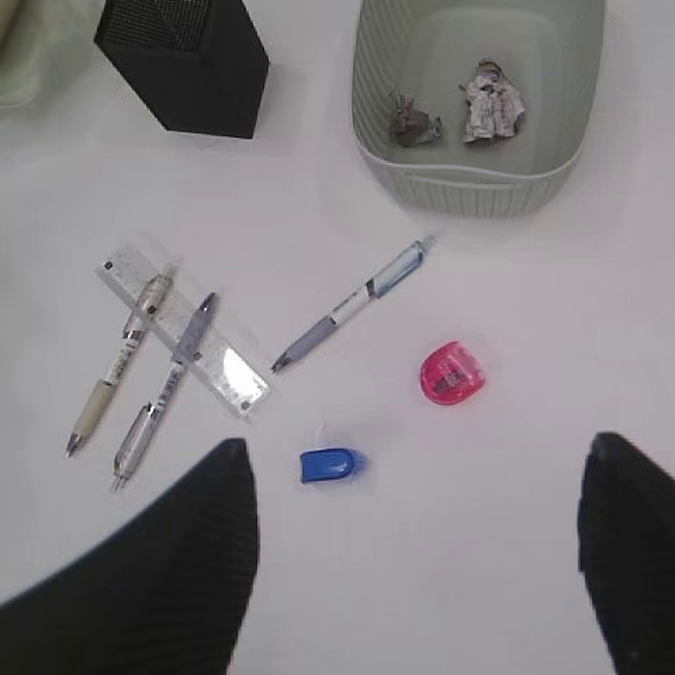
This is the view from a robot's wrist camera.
When the translucent pink pencil sharpener at pixel <453, 376> and the basket at pixel <419, 48> are compared by camera distance, the farther is the basket.
The width of the translucent pink pencil sharpener at pixel <453, 376> is 4cm.
From the viewpoint of this photo, the ruler at pixel <218, 366> is 49cm away.
The Euclidean distance from the basket at pixel <419, 48> to the translucent pink pencil sharpener at pixel <453, 376> measures 27cm.
